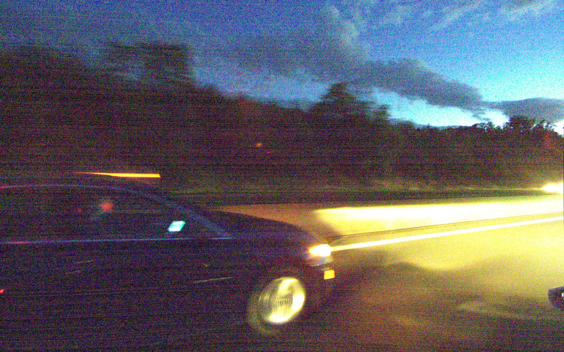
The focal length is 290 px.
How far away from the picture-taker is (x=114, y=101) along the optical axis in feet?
80.6

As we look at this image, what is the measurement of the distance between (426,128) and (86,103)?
64476mm

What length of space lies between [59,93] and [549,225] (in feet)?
104

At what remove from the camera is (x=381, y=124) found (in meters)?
41.2

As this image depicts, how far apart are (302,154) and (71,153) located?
908 inches

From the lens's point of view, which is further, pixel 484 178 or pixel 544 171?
pixel 544 171

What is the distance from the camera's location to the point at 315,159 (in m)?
35.8

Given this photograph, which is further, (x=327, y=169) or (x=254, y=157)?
(x=327, y=169)

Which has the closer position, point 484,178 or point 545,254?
point 545,254

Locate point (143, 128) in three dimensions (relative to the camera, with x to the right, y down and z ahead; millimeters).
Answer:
(-12901, -4367, 26553)

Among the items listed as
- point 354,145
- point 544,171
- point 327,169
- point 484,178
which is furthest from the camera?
point 544,171

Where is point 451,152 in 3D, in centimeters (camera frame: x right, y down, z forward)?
(3007, -443, 5210)

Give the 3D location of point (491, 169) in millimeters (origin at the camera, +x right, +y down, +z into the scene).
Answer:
(42391, -1667, 59166)

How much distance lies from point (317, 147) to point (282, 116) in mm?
6353

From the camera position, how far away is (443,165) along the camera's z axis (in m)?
51.9

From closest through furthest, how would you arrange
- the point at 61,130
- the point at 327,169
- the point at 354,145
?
1. the point at 61,130
2. the point at 327,169
3. the point at 354,145

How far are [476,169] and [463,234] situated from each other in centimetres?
6150

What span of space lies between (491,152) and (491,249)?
7541 centimetres

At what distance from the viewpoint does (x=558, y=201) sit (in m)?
15.9

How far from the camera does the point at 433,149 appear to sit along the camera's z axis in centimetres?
6248

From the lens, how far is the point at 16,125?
2098cm

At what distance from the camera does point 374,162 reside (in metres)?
41.1

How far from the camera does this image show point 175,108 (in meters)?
32.1
